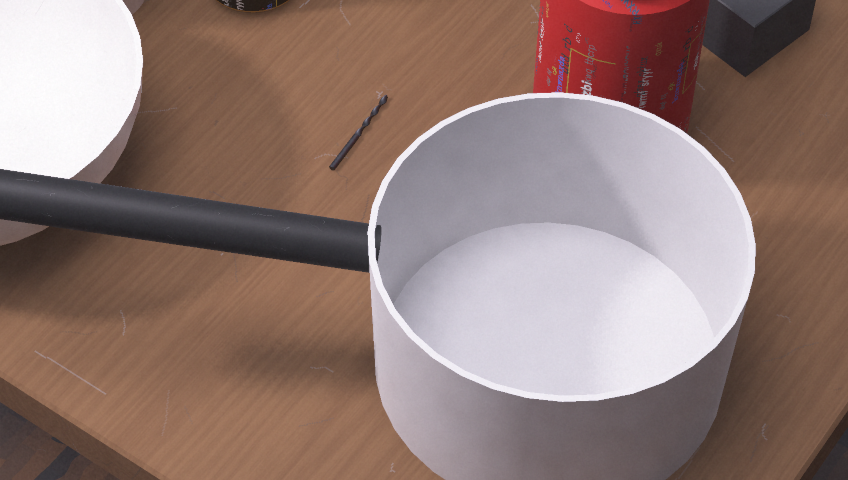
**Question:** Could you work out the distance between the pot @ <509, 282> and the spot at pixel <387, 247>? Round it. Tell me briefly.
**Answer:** 8 centimeters

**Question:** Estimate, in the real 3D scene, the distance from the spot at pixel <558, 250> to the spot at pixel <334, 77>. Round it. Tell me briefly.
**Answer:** 16 centimeters or so.

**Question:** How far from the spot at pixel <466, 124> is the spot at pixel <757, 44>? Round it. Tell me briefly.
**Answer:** Looks like 20 centimeters.

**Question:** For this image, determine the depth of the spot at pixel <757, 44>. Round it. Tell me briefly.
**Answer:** Roughly 113 centimeters.

